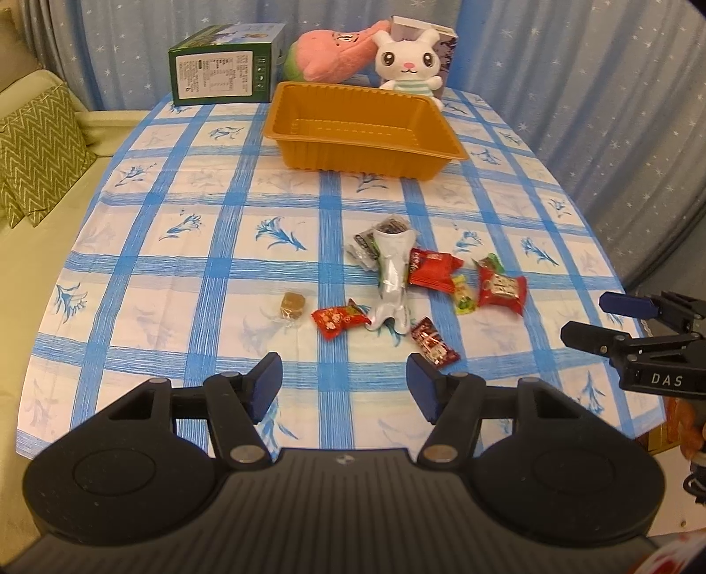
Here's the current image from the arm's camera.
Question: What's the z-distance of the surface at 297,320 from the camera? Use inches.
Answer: 12.1

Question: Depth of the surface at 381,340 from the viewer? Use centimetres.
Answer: 30.6

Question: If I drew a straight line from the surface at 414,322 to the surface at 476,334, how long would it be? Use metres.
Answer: 0.069

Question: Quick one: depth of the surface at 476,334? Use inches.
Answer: 12.7

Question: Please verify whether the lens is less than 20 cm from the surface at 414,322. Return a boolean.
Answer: False

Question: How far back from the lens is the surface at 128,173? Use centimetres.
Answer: 40.0

